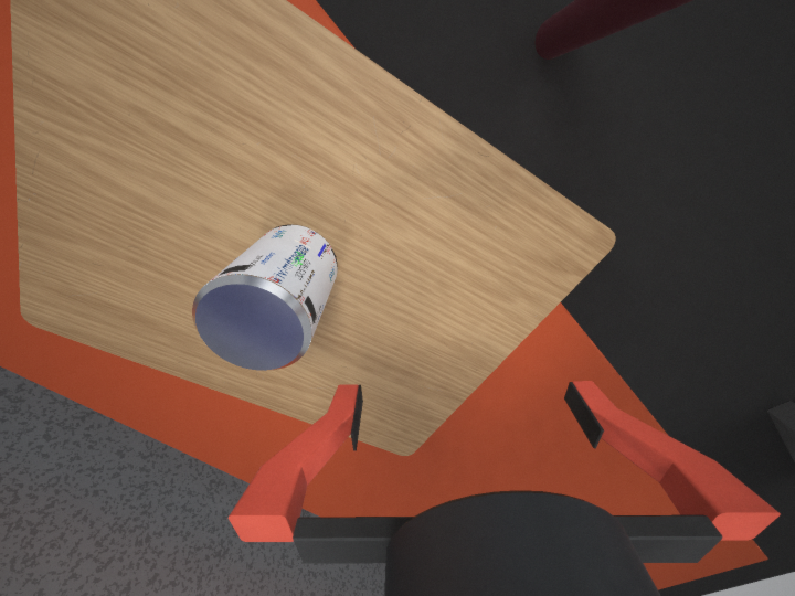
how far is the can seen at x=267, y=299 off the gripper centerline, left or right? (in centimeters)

Left 10.8 centimeters.

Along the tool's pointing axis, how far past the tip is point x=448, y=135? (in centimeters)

16.6 centimeters.

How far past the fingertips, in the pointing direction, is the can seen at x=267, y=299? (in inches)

2.1 inches.

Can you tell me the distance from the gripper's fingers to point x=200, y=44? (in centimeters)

28.0 centimeters.

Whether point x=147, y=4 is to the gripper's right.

No.

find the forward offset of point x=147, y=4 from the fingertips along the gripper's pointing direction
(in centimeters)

16.4 centimeters.

